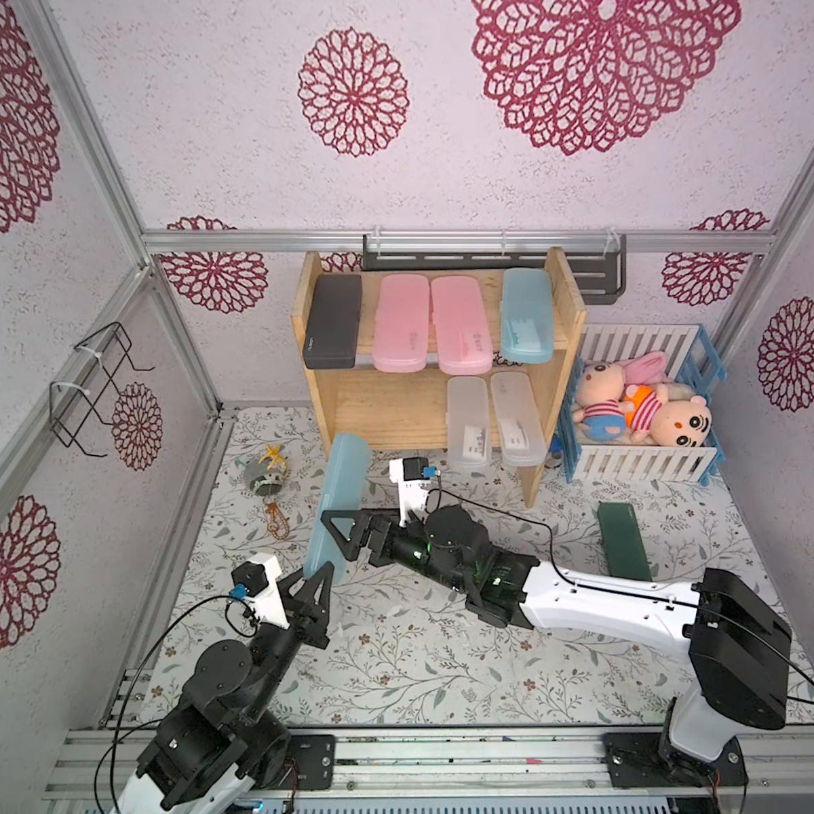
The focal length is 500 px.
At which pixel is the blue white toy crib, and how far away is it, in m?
(692, 359), 1.166 m
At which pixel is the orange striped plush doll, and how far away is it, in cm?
(669, 414), 102.7 cm
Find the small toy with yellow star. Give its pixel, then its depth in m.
(268, 476), 1.027 m
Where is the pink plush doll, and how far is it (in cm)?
(604, 387), 106.4 cm
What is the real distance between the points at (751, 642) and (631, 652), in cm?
41.8
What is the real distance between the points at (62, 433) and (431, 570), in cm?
56.7
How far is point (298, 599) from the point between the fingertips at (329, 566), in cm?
7.9
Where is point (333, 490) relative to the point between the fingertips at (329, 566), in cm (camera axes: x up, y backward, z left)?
10.5, 0.3, -0.6
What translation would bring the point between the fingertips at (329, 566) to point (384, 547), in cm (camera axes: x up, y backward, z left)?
3.8, 6.0, -8.3
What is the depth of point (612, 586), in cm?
52.1
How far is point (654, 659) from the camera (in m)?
0.85
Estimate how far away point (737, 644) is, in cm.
43.9
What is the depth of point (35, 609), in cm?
72.2
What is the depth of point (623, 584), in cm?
51.8
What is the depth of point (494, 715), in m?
0.80
